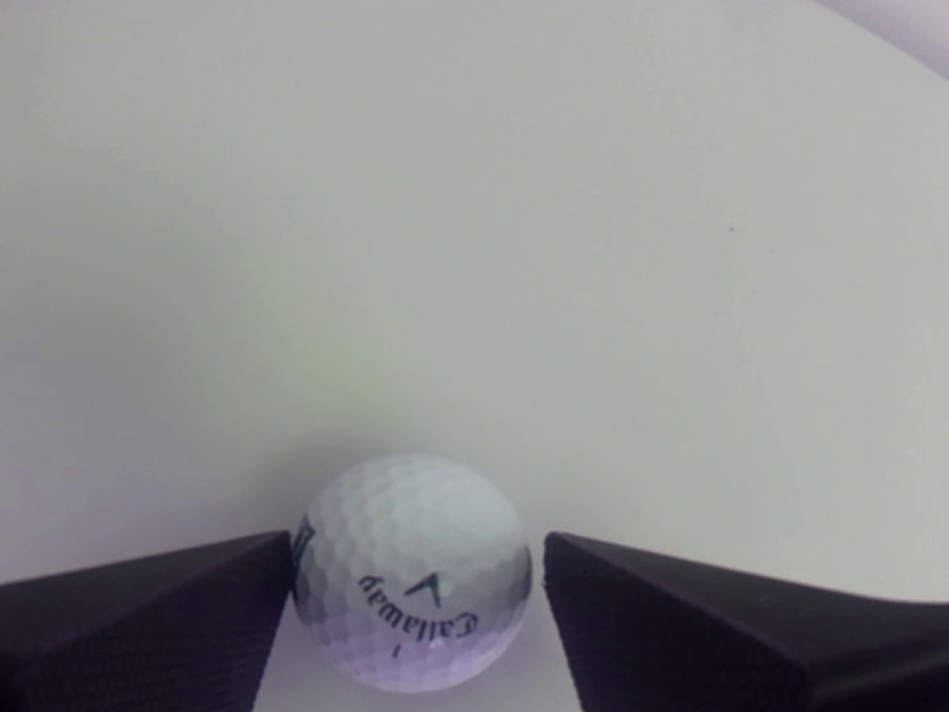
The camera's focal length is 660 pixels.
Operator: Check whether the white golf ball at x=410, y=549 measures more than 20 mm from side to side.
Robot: yes
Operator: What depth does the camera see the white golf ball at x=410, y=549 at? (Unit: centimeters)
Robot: Approximately 11.5 cm.
